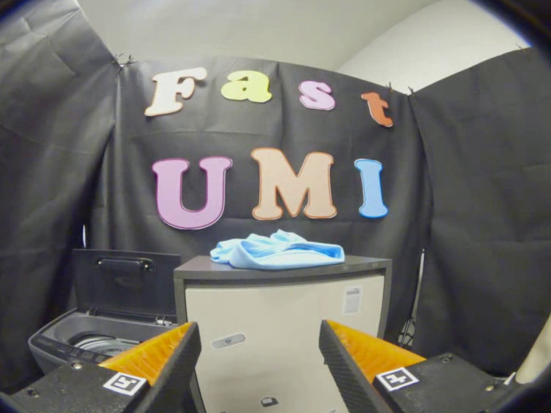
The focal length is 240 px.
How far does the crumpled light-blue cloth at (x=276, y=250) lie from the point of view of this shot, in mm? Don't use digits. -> four hundred six millimetres
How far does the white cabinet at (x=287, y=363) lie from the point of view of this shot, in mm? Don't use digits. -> three hundred thirty-one millimetres
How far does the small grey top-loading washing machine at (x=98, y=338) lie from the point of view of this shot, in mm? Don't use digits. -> four hundred twenty-four millimetres
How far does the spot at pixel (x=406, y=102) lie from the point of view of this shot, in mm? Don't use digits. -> one thousand two hundred twenty-three millimetres
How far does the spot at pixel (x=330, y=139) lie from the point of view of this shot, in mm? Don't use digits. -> one thousand fifteen millimetres
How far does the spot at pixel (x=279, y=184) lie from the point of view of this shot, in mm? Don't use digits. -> nine hundred eight millimetres
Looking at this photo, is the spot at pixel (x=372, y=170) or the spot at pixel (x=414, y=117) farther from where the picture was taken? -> the spot at pixel (x=414, y=117)
